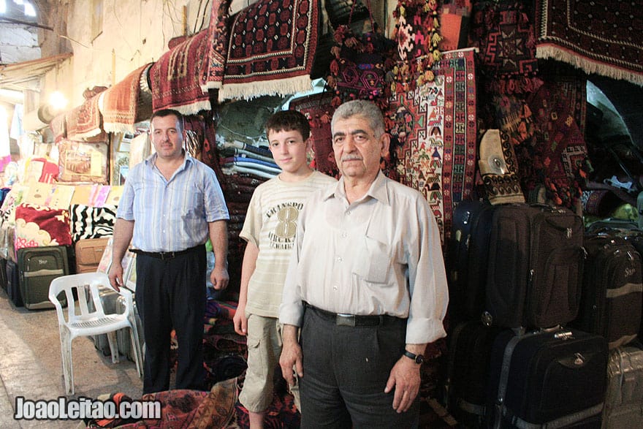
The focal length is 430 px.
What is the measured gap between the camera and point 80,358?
3.62m

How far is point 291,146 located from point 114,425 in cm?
167

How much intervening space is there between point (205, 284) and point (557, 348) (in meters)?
1.95

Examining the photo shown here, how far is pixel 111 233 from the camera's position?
562 cm

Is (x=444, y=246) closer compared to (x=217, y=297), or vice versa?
(x=444, y=246)

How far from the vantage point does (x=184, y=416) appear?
2.29 metres

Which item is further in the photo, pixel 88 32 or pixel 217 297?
pixel 88 32

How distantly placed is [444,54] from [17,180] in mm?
9834

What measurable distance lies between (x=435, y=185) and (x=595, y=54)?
4.06ft

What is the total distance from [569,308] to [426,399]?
0.90 meters

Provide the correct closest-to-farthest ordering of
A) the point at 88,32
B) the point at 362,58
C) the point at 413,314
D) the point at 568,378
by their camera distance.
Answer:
1. the point at 413,314
2. the point at 568,378
3. the point at 362,58
4. the point at 88,32

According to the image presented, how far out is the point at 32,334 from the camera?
165 inches

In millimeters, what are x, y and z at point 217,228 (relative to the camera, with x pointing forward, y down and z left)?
(2713, 88, 662)

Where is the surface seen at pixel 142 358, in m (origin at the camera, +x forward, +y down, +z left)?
(3.30, 1.11, 1.39)

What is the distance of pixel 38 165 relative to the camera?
24.6 ft

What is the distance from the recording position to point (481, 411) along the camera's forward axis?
2.14 m

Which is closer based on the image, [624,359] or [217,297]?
[624,359]

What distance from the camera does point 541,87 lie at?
277 centimetres

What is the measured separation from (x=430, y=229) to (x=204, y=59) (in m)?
2.76

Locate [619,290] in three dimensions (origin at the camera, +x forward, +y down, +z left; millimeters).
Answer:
(2283, 407, -1594)

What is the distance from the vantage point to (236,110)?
3.85 m

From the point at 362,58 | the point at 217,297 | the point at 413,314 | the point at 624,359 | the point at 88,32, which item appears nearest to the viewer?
the point at 413,314

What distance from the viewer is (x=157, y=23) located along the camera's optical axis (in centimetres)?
575
